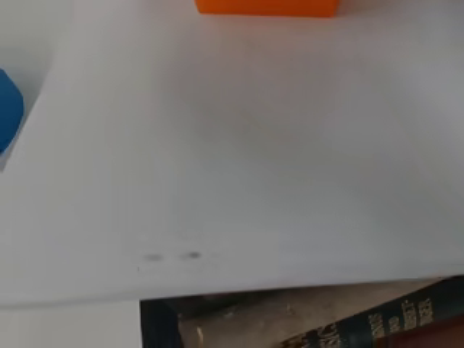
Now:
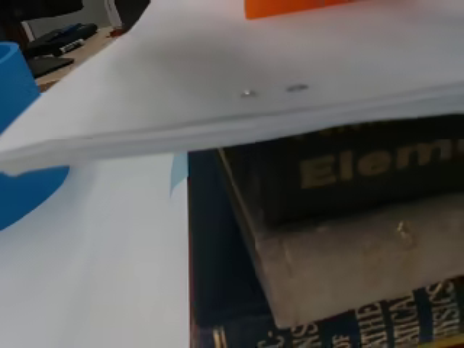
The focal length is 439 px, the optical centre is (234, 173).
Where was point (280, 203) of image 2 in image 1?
[191, 309]
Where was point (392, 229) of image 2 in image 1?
[280, 309]
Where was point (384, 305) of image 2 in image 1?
[281, 342]
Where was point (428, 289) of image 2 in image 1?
[313, 330]
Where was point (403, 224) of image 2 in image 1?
[290, 305]
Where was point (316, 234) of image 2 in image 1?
[222, 320]
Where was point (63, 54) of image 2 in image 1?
out of view
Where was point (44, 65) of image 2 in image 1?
out of view
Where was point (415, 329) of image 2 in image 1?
out of view
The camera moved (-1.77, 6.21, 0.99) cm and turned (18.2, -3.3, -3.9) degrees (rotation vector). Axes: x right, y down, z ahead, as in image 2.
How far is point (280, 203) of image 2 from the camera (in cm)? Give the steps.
Match in image 1: (191, 309)
Lens distortion: small
Without the rotation = (191, 309) rotated by (-18.2, 3.3, 3.9) degrees = (196, 481)
Parallax in y = 481 − 203 = 278 px
Pixels from centre = 481 − 173 = 308 px
Depth = (focal length × move down − pixels from centre × move ahead) / parallax = (439 × 6.21 − 308 × 0.99) / 278 = (2726.19 − 304.92) / 278 = 2421.27 / 278 = 8.7 cm
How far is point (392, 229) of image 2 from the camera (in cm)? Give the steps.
Match in image 1: (280, 309)
Lens distortion: small
Without the rotation = (280, 309) rotated by (-18.2, 3.3, 3.9) degrees = (300, 492)
Parallax in y = 492 − 229 = 263 px
Pixels from centre = 492 − 173 = 319 px
Depth = (focal length × move down − pixels from centre × move ahead) / parallax = (439 × 6.21 − 319 × 0.99) / 263 = (2726.19 − 315.81) / 263 = 2410.38 / 263 = 9.2 cm
